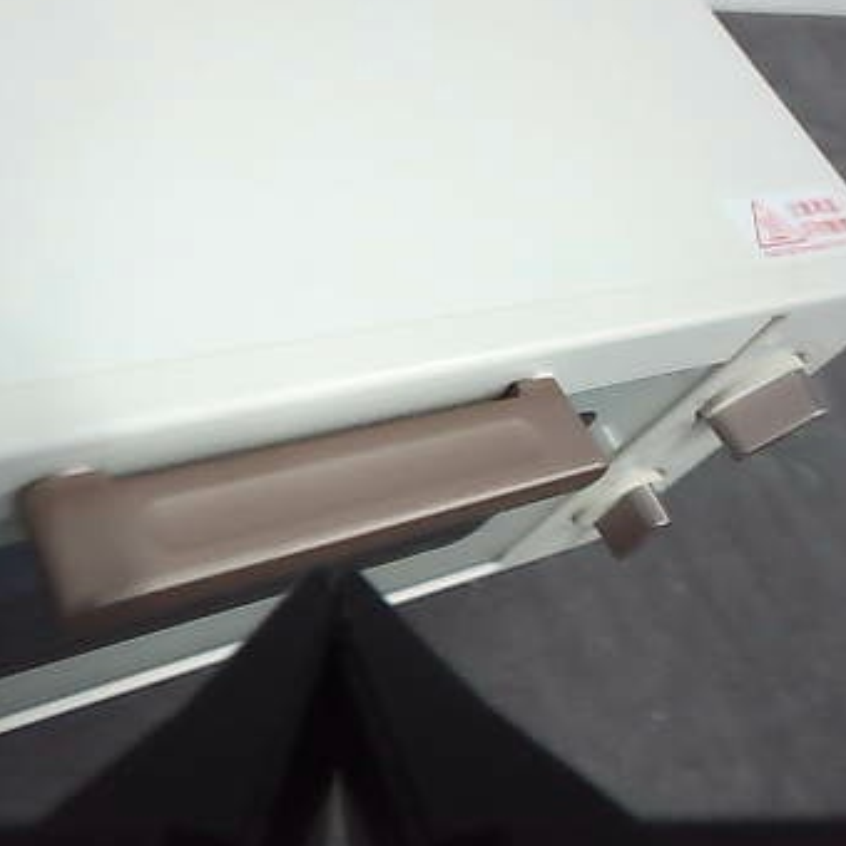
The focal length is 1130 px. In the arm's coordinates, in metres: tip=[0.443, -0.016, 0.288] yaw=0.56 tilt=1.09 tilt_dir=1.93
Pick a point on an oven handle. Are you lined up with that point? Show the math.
Oven handle: pixel (314, 496)
Spot straight below the gripper: (192, 839)
Offset right in the picture ≈ 0.023 m
Offset up in the picture ≈ 0.073 m
Picture right, in the arm's axes = (cos(yaw), sin(yaw)) = (cos(0.56), sin(0.56)) = (0.847, 0.531)
Picture up, in the arm's axes = (-sin(yaw), cos(yaw)) = (-0.531, 0.847)
Move = offset right × picture right + offset up × picture up = 0.023 × (0.847, 0.531) + 0.073 × (-0.531, 0.847) = (-0.019, 0.074) m
Goal = tip + move = (0.443, -0.016) + (-0.019, 0.074) = (0.424, 0.058) m
Distance to move = √((-0.019)² + 0.074²) = 0.076 m
Lined up (within 0.02 m)? 0.076 ≥ 0.02, so no
